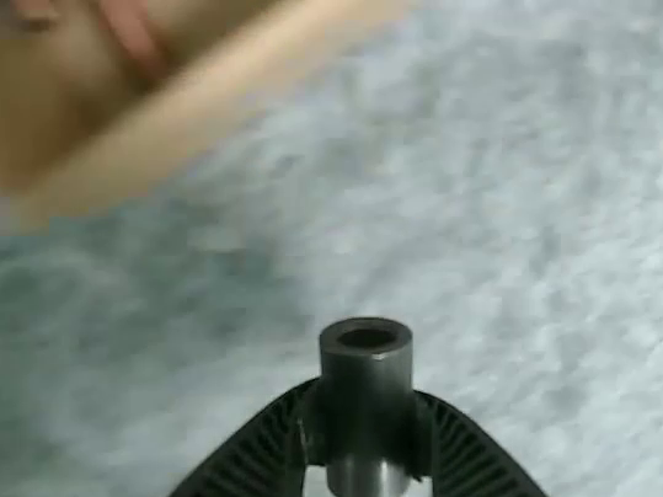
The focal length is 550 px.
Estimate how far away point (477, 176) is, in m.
0.155
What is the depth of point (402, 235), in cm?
16.1
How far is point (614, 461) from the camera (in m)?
0.180
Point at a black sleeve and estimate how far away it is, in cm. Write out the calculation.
Pixel: (365, 362)
Endpoints: (312, 417), (417, 406)
Size in pixels = √((417 − 312)² + (417 − 406)²) = 106 px
Physical size ≈ 2.2 cm
Depth = focal length × physical size ÷ size in pixels = 550 × 2.2 ÷ 106 = 11.4 cm
